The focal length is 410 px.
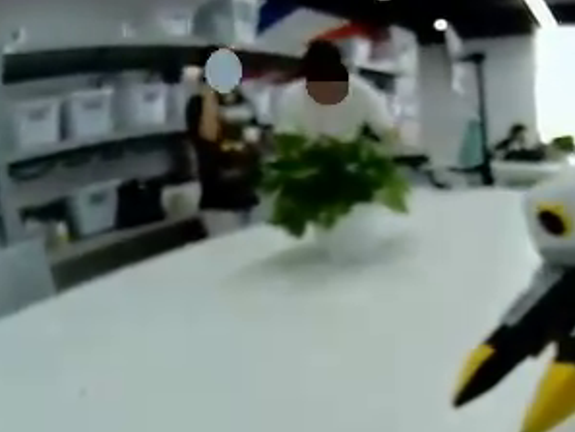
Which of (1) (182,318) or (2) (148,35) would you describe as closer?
(1) (182,318)

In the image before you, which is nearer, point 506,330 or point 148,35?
point 506,330

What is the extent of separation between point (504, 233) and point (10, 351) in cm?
120.1

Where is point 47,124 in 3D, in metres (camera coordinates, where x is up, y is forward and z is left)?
(0.505, 1.833, 1.243)

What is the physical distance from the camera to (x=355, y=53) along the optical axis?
349.4cm

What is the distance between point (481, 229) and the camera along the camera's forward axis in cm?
104.7

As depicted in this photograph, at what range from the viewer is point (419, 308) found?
0.615m

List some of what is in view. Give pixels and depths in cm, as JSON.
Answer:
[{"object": "potted plant", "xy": [333, 177], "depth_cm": 85.3}]

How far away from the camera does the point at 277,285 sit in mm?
819

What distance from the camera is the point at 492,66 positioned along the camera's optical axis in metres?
4.567

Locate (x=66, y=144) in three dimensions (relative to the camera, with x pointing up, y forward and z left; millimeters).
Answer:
(402, 1893, 1144)

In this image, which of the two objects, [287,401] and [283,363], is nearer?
[287,401]

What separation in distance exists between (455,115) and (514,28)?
1460 mm

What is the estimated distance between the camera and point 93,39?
77.12 inches

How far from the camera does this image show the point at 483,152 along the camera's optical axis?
76.83 inches

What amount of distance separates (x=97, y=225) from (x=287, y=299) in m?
1.916

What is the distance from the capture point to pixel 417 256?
88.5 centimetres

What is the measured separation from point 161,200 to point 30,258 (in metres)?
1.425
